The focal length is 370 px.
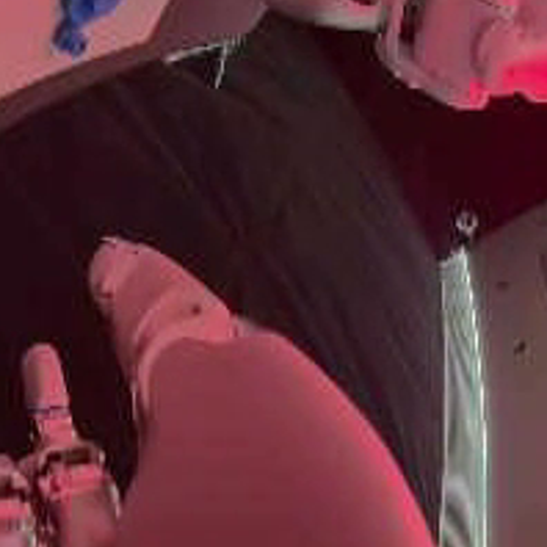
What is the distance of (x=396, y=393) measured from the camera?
5.476 feet

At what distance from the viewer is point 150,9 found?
34.8 centimetres

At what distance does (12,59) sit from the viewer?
0.21 meters

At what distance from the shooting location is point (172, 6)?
1.290 ft

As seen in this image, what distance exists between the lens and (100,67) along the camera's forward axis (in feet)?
1.15

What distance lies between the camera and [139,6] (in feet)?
1.06

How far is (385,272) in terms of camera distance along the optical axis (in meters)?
1.98

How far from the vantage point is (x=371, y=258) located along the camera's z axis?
186.7 cm

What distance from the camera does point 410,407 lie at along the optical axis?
1787 mm
